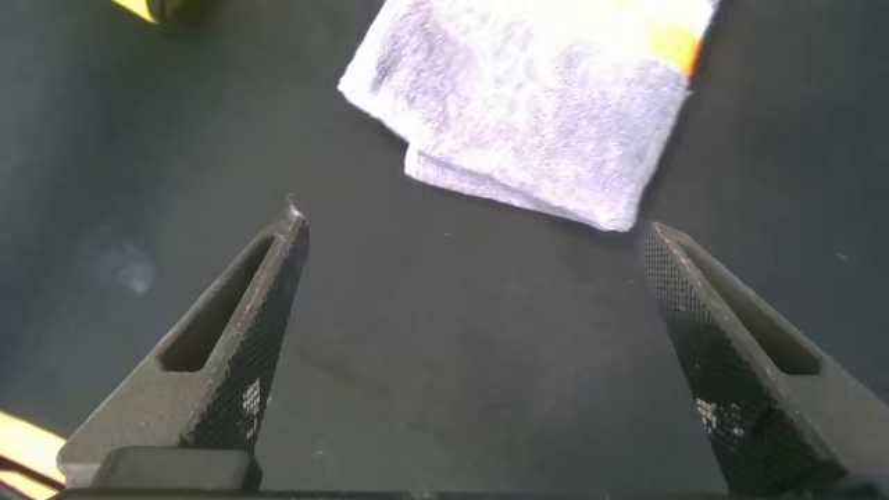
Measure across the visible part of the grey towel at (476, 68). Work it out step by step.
Physical span ≈ 16.7 cm
Endpoints: (364, 39), (675, 120)
Apparent span = √((675 − 364)² + (120 − 39)²) = 321 px
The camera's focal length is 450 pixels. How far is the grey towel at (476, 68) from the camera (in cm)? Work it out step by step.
Depth = focal length × physical span / apparent span = 450 × 16.7 / 321 = 23.4 cm
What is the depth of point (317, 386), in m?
0.309
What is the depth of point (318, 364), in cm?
30.8
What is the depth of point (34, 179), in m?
0.327
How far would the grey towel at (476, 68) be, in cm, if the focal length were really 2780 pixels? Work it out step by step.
Depth = focal length × physical span / apparent span = 2780 × 16.7 / 321 = 144.6 cm
